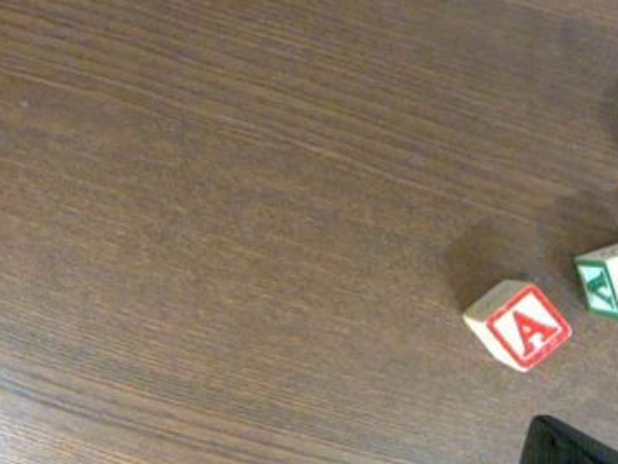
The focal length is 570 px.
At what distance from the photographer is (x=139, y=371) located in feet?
0.93

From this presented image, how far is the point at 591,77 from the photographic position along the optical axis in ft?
0.99

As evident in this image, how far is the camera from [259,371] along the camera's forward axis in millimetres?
288

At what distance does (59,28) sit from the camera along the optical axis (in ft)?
0.94

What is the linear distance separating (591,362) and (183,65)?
0.845ft

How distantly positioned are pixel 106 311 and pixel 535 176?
23.0 centimetres

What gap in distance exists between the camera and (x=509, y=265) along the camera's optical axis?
296mm

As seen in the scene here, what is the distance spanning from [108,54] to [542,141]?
8.94 inches

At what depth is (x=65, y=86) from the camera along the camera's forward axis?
0.29 m

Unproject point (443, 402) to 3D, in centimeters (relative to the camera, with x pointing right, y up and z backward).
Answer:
(6.8, -8.7, -29.3)

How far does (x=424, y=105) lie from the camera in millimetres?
296

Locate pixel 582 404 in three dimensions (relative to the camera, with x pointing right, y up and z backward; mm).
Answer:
(137, -87, -297)

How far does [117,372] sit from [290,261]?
0.353 ft

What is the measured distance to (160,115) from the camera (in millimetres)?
289

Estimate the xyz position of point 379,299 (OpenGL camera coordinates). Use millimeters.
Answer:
(35, -35, -292)

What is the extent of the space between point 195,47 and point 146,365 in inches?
6.58

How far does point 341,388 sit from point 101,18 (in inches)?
9.02

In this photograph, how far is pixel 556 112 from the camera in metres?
0.30
